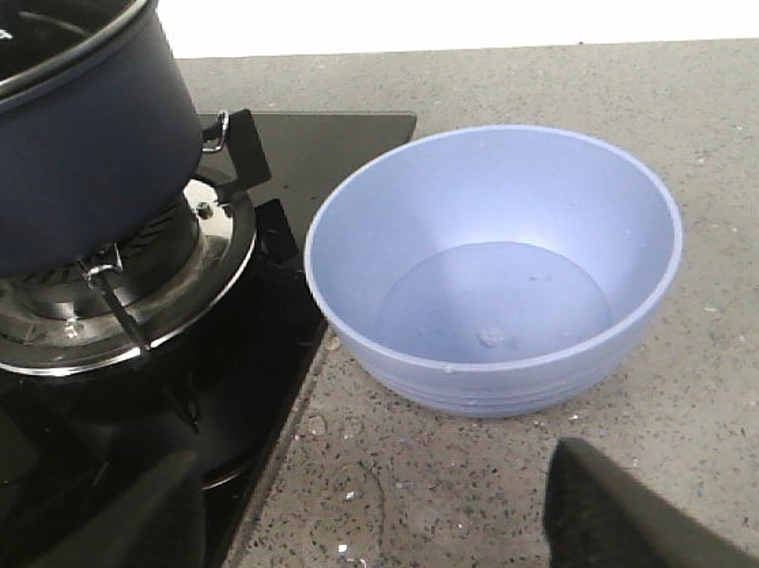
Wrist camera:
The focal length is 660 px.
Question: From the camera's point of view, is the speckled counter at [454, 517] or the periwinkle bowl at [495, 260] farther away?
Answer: the periwinkle bowl

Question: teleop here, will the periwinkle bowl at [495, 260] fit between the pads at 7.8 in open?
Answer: yes

